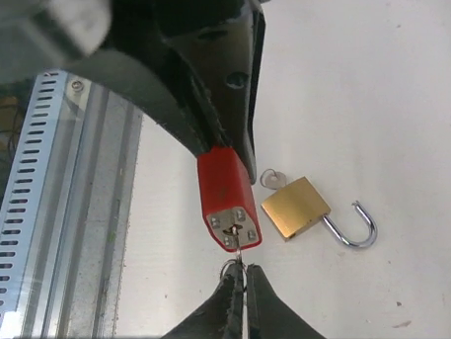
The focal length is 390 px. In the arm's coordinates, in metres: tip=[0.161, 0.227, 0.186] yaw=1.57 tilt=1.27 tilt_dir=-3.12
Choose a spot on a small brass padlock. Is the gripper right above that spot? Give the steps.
Small brass padlock: at (295, 208)
Where the gripper would land: (259, 331)
Gap right in the picture ≈ 0.032 m
Gap up in the picture ≈ 0.100 m
Picture right, in the arm's axes = (cos(yaw), sin(yaw)) = (cos(1.57), sin(1.57)) = (0.001, 1.000)
Picture up, in the arm's axes = (-sin(yaw), cos(yaw)) = (-1.000, 0.001)
Move = gap right * picture right + gap up * picture up = 0.032 * (0.001, 1.000) + 0.100 * (-1.000, 0.001) = (-0.100, 0.032) m
Goal = tip + move = (0.161, 0.227) + (-0.100, 0.032) = (0.061, 0.259) m
Distance to move = sqrt((-0.100)^2 + 0.032^2) = 0.105 m
Lined up (within 0.02 m)? 0.105 >= 0.02, so no
